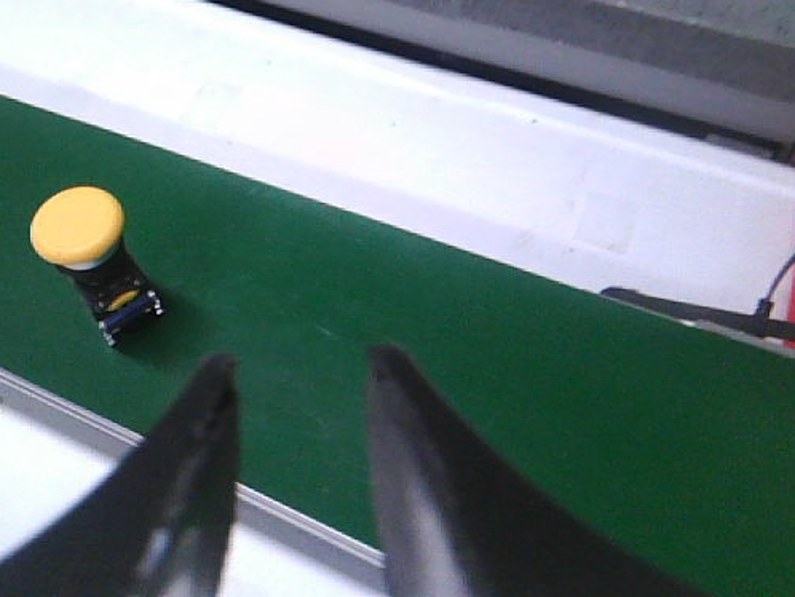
I'd like to know the width of the yellow button at (77, 225). Answer in cm. Digits only.
Answer:
3.7
How far is the long green conveyor belt at (666, 430) from the yellow button at (77, 225) in cm? Digits only.
Answer:
25.7
Estimate the camera's range to the long green conveyor belt at (666, 430). Answer in cm. Digits only.
Answer:
32.7
Guess how far the yellow button at (77, 225) is from the lens. Answer in cm. Digits only.
Answer:
32.5
